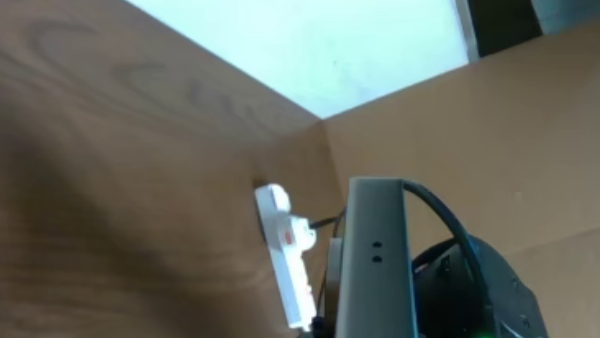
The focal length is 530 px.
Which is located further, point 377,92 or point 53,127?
point 377,92

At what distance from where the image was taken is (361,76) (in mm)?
1053

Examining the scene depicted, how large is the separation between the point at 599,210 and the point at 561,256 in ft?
0.37

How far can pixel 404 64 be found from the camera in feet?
3.45

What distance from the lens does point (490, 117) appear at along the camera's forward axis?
1064 mm

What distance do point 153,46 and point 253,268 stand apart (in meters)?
0.30

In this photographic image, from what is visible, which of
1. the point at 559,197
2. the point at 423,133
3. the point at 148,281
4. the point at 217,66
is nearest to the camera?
the point at 148,281

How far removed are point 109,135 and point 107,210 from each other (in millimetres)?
81

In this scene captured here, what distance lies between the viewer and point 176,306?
552 mm

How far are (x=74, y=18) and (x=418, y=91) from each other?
29.77 inches

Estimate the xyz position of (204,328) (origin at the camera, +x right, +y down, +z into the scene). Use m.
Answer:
(-0.098, 0.168, 0.577)

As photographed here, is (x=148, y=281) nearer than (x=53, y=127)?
No

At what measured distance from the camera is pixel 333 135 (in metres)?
1.22

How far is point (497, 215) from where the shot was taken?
40.39 inches

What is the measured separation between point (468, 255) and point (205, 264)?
43.5 cm

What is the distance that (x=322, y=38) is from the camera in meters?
0.87

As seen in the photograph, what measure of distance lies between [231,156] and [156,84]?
158 millimetres

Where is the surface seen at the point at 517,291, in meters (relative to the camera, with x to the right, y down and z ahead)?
(0.105, 0.059, 0.245)

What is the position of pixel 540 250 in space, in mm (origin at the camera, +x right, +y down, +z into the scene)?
(468, 159, 982)

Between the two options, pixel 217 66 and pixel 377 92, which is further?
pixel 377 92

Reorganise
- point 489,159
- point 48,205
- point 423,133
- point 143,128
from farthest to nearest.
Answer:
point 423,133, point 489,159, point 143,128, point 48,205

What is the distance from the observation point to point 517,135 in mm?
1035

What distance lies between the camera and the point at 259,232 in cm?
77.1
